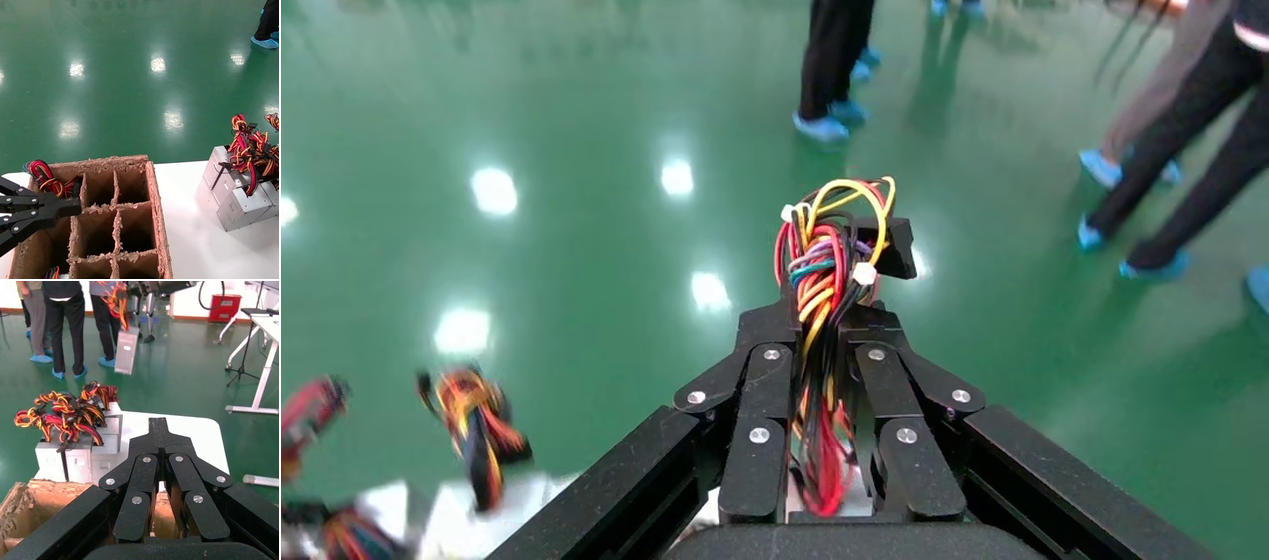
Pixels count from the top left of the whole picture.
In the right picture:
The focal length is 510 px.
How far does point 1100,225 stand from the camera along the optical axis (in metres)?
1.497
